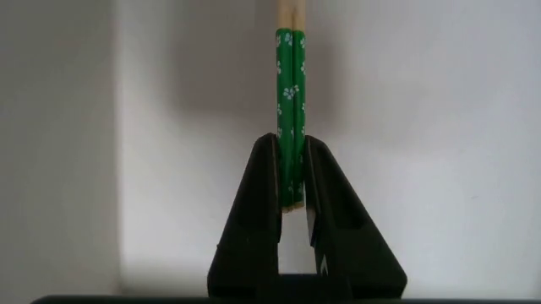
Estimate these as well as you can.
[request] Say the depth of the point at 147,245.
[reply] From where the picture was taken, the point at 147,245 is about 7.5 inches away.
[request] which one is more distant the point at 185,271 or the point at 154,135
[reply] Measured from the camera, the farther of the point at 185,271 and the point at 154,135 is the point at 185,271.
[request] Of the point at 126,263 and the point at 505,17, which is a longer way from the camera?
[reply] Checking the point at 126,263 against the point at 505,17, the farther from the camera turns out to be the point at 126,263.
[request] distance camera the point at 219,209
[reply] The depth at the point at 219,209 is 7.3 inches.
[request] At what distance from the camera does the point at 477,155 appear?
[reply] The depth of the point at 477,155 is 7.1 inches.
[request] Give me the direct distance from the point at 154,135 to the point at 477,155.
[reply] Going straight from the point at 154,135 to the point at 477,155 covers 8.2 inches.
